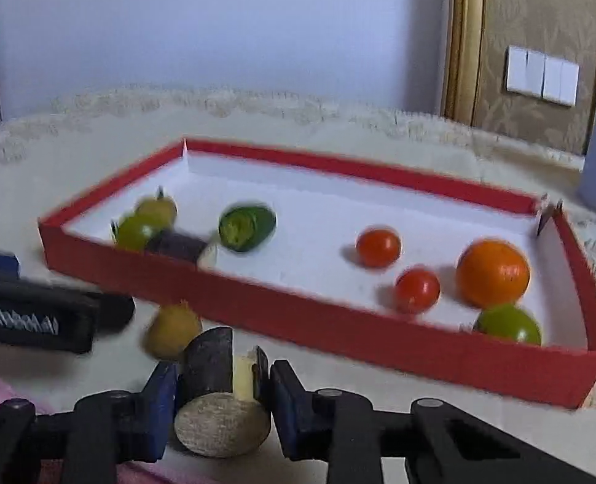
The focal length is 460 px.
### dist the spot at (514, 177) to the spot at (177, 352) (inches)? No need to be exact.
about 17 in

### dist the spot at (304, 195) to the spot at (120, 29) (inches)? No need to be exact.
about 37 in

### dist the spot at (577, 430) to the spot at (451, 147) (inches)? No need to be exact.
about 17 in

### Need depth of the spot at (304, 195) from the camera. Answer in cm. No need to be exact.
about 37 cm

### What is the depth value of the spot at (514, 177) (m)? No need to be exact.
about 0.49 m

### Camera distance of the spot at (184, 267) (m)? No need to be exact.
about 0.21 m

